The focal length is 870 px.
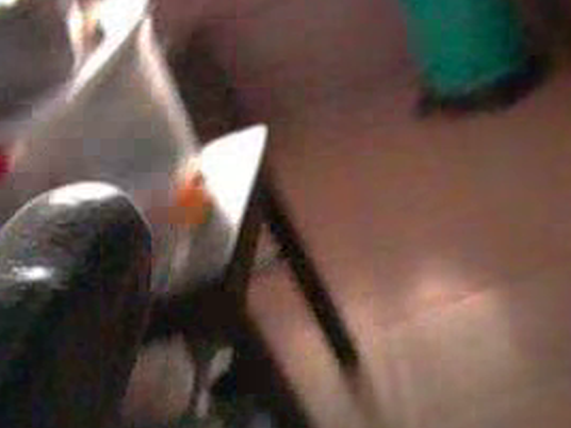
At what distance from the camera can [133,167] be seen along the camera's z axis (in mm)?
946

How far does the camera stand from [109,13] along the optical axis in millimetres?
982

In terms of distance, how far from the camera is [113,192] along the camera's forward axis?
9.9 centimetres

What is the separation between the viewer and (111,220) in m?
0.094

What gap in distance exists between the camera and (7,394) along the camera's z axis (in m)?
0.068

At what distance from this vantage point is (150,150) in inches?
37.58

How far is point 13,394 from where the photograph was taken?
0.224ft

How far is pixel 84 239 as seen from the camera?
8.8 centimetres
